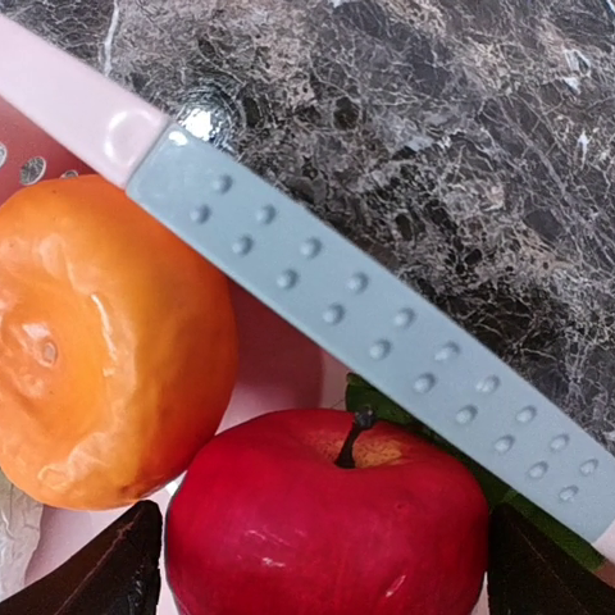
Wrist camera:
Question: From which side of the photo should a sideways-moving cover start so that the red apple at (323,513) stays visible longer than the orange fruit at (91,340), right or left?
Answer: Left.

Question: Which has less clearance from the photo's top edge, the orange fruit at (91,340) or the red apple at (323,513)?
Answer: The orange fruit.

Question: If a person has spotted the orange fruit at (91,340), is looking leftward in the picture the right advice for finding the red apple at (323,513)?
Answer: No.

